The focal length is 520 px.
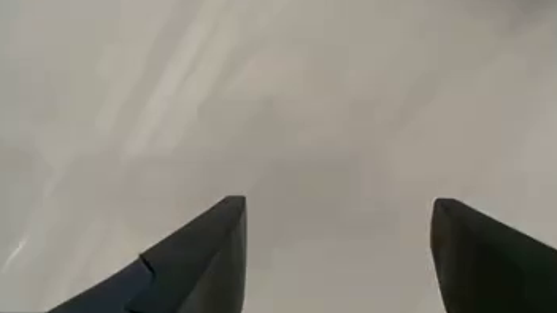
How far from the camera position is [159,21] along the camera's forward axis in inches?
7.49

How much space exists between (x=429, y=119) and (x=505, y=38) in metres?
0.044

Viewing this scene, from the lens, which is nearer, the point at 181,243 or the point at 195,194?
the point at 181,243

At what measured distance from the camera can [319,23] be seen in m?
0.194

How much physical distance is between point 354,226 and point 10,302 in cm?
13.2

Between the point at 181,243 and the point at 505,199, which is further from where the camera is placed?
the point at 505,199

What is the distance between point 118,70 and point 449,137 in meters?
0.130

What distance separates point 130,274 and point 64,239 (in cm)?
13.5

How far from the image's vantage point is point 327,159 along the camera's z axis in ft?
0.649

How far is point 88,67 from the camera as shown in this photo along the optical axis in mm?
190

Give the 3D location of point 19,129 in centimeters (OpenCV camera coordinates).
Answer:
(-9.6, -1.0, 18.9)

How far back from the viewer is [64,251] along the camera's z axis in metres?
0.193

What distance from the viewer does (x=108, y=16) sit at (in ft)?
0.620

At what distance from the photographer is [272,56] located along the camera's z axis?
0.194 m

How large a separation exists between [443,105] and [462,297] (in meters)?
0.124

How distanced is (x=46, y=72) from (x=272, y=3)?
0.288 ft

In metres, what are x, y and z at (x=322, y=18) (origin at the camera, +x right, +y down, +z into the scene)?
(0.017, -0.053, 0.194)

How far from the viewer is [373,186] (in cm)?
20.0

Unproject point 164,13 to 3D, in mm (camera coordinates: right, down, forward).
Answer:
(-43, -54, 190)

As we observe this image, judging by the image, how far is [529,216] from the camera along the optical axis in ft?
0.672
